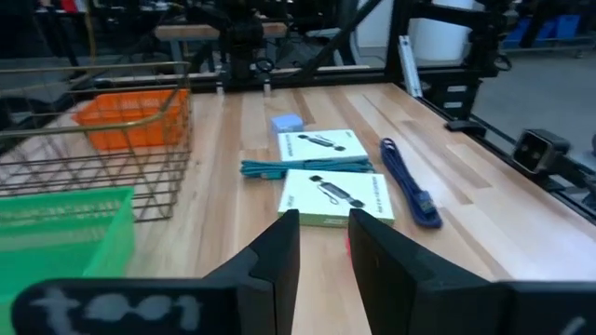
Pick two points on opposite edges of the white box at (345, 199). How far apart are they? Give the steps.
Actual span ≈ 11.6 cm
Opposite edges: (281, 196), (390, 202)
Span in the image = √((390 - 281)² + (202 - 196)²) = 109 px
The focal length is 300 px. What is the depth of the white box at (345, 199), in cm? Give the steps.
Depth = focal length · actual span / span in the image = 300 · 11.6 / 109 = 31.9 cm
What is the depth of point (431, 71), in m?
0.748
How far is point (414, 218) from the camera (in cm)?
31.0
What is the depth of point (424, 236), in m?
0.292
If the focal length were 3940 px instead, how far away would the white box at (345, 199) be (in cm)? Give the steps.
Depth = focal length · actual span / span in the image = 3940 · 11.6 / 109 = 419.3 cm
